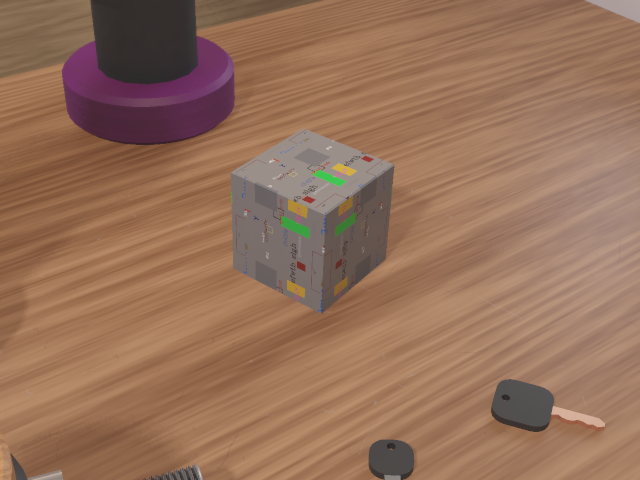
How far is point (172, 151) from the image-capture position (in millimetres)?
620

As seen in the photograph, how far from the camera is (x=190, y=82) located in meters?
0.626

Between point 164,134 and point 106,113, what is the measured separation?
0.132 ft

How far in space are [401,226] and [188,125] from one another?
0.552ft

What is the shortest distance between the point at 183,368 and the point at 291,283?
7.6cm

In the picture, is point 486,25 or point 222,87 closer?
point 222,87

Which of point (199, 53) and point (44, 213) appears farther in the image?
point (199, 53)

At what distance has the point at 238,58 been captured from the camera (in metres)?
0.741

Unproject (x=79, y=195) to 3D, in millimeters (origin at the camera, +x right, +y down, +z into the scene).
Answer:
(-149, -28, 573)

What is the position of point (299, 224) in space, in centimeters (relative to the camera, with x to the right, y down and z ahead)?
(-1.0, -0.8, 46.5)

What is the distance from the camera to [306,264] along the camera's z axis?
1.562ft

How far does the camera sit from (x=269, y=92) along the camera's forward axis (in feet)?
2.279

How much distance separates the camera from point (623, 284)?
1.699 ft

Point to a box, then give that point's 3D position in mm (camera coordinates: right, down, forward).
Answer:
(311, 217), at (-4, -11, 457)

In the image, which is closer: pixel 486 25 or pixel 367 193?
pixel 367 193

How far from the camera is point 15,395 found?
433 mm

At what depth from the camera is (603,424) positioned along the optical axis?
0.427 meters

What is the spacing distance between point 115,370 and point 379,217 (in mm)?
161
